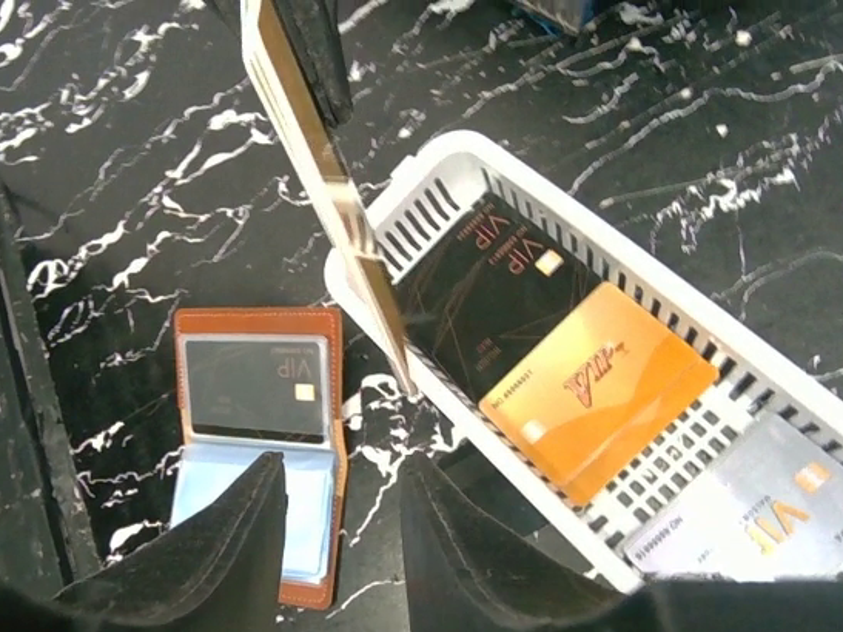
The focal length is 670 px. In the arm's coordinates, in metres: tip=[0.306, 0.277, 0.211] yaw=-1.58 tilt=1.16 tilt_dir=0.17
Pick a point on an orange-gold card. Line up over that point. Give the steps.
Orange-gold card: pixel (614, 376)
Where the gripper would land: (491, 509)
Error right in the picture ≈ 0.061 m
Error up in the picture ≈ 0.056 m
Picture right, in the arm's axes = (cos(yaw), sin(yaw)) = (cos(-1.58), sin(-1.58)) = (-0.009, -1.000)
Picture up, in the arm's axes = (-sin(yaw), cos(yaw)) = (1.000, -0.009)
Move = error right · picture right + error up · picture up = 0.061 · (-0.009, -1.000) + 0.056 · (1.000, -0.009) = (0.055, -0.062) m
New position = tip + move = (0.306, 0.277) + (0.055, -0.062) = (0.361, 0.215) m
Distance to move = √(0.055² + (-0.062)²) = 0.083 m
Already lined up (within 0.02 m)? 0.083 ≥ 0.02, so no
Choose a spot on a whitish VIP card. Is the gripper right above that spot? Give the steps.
Whitish VIP card: pixel (777, 515)
Where the gripper would land: (491, 509)
Error right in the picture ≈ 0.117 m
Error up in the picture ≈ -0.008 m
Picture right, in the arm's axes = (cos(yaw), sin(yaw)) = (cos(-1.58), sin(-1.58)) = (-0.009, -1.000)
Picture up, in the arm's axes = (-sin(yaw), cos(yaw)) = (1.000, -0.009)
Move = error right · picture right + error up · picture up = 0.117 · (-0.009, -1.000) + (-0.008) · (1.000, -0.009) = (-0.009, -0.117) m
New position = tip + move = (0.306, 0.277) + (-0.009, -0.117) = (0.297, 0.160) m
Distance to move = √((-0.009)² + (-0.117)²) = 0.117 m
Lined up (within 0.02 m)? 0.117 ≥ 0.02, so no
